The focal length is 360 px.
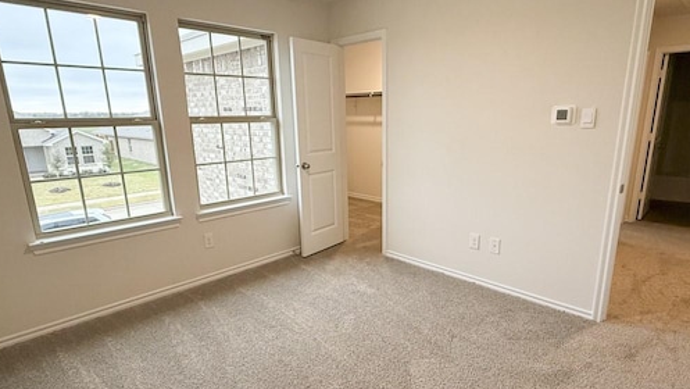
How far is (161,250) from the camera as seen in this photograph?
2.96 m

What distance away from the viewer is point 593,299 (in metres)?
2.30

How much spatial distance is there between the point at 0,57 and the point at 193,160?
3.88 ft

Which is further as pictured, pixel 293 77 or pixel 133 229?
pixel 293 77

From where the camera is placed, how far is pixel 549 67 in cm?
229

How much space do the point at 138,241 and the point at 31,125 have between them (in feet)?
3.12

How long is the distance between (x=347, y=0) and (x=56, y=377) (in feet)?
11.5

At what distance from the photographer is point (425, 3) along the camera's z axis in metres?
2.86

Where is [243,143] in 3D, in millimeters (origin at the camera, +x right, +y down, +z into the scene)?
(-892, -454, 3388)

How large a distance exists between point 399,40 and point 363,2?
566mm

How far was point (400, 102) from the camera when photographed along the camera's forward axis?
321 centimetres

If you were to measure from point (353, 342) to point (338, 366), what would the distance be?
0.23 m

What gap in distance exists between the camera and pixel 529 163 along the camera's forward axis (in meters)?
2.48

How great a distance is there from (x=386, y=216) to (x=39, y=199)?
2.58m

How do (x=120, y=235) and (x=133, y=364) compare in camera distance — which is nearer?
(x=133, y=364)

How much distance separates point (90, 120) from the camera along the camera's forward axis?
8.57ft

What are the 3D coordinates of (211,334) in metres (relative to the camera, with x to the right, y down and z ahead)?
(-0.85, 0.90, 2.43)

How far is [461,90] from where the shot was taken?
2773 millimetres

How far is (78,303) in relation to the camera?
104 inches

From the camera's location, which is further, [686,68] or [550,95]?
[686,68]

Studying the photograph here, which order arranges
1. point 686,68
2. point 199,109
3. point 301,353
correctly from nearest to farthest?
point 301,353 → point 199,109 → point 686,68

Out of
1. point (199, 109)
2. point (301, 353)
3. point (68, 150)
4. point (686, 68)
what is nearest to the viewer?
point (301, 353)

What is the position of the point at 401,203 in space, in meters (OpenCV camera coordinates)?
(0.55, 0.09, 3.42)
